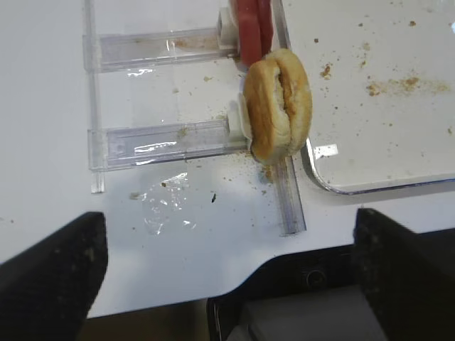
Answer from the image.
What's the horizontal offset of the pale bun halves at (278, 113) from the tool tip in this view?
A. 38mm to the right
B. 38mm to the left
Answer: A. 38mm to the right
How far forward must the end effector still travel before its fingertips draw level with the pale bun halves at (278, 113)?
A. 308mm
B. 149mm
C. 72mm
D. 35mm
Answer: B. 149mm
